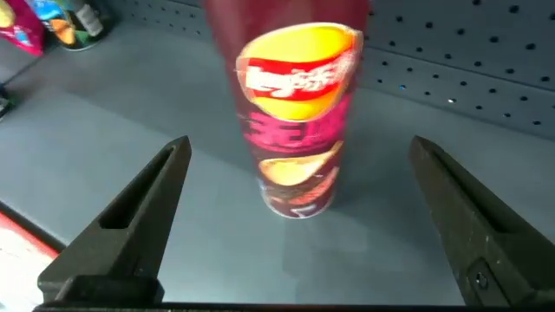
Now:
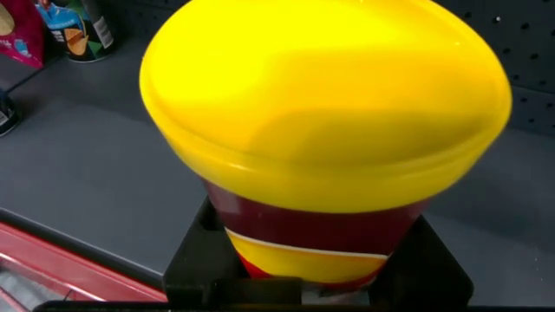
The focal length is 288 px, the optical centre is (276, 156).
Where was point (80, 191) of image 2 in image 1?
[46, 177]
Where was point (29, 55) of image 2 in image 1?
[29, 44]
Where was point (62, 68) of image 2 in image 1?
[58, 56]
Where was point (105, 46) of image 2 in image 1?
[93, 33]
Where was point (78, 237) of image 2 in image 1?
[35, 220]
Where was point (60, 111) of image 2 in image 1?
[47, 99]
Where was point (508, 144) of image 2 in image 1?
[497, 150]
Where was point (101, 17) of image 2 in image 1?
[86, 6]
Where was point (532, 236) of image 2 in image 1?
hidden
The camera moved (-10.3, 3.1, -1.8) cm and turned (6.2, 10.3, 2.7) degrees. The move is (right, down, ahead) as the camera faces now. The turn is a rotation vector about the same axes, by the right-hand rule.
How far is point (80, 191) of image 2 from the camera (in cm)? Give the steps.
Same point in image 1: (46, 177)
Lens distortion: small
Without the rotation = (46, 177) rotated by (-6.2, -10.3, -2.7) degrees = (-58, 230)
Disparity in x = -58 - 80 = -138 px
Pixels from centre = -58 - 276 = -334 px
Depth = (focal length × move right - pixels from centre × move ahead) / disparity = (288 × (-10.3) - (-334) × (-1.8)) / (-138) = (-2966.4 - 601.2) / (-138) = -3567.6 / (-138) = 25.9 cm
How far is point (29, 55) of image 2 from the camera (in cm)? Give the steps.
Same point in image 1: (29, 44)
Lens distortion: small
Without the rotation = (29, 44) rotated by (-6.2, -10.3, -2.7) degrees = (-71, 75)
Disparity in x = -71 - 29 = -100 px
Pixels from centre = -71 - 276 = -347 px
Depth = (focal length × move right - pixels from centre × move ahead) / disparity = (288 × (-10.3) - (-347) × (-1.8)) / (-100) = (-2966.4 - 624.6) / (-100) = -3591 / (-100) = 35.9 cm
